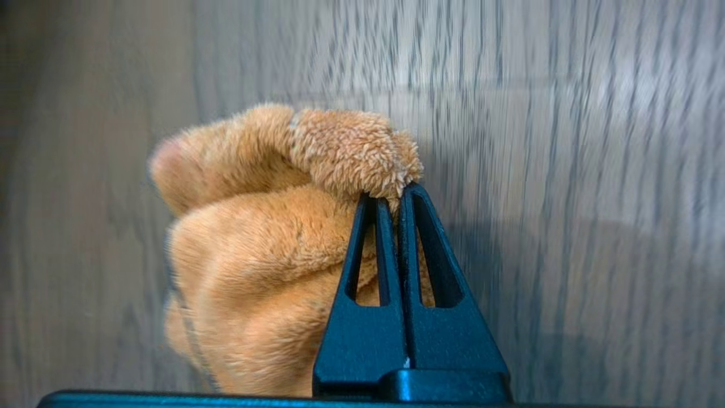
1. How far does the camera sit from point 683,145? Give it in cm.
13.2
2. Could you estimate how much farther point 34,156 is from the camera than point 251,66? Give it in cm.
5.8
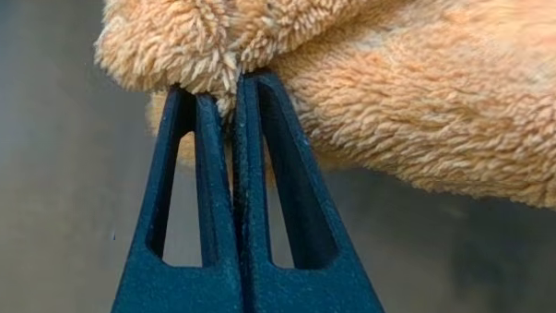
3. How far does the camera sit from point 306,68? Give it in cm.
13.5
